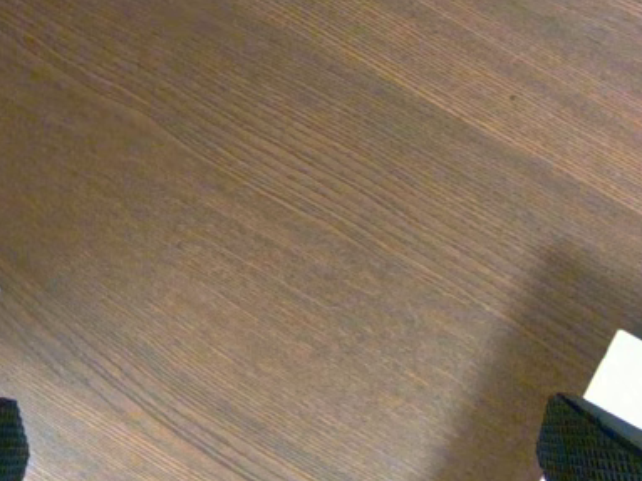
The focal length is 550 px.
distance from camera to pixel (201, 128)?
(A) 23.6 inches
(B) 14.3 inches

B

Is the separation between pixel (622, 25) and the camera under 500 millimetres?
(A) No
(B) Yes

B

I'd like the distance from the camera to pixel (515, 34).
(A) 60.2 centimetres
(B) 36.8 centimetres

B

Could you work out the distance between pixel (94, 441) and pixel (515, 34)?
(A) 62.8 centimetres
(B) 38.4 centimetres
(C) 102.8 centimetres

B

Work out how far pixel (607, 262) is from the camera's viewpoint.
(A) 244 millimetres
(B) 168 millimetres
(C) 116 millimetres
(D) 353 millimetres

D

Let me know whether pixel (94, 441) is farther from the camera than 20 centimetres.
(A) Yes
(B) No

A

